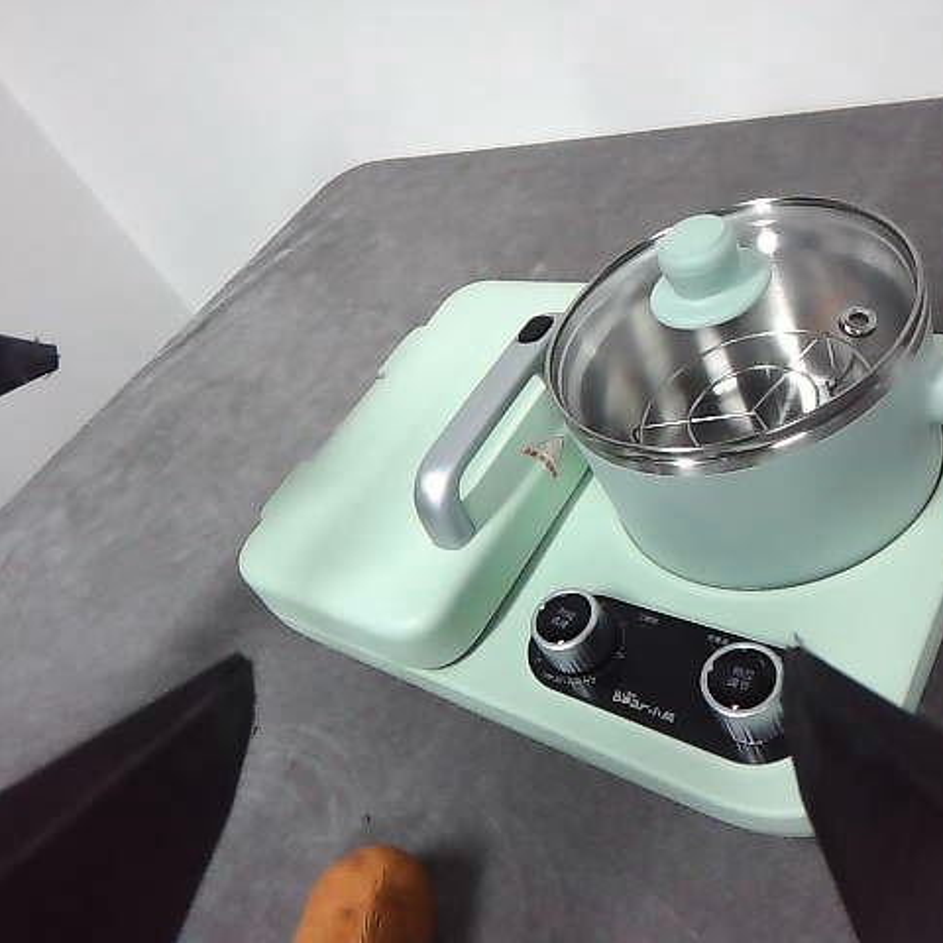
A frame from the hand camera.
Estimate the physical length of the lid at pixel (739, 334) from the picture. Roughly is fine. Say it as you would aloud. Fifteen centimetres.
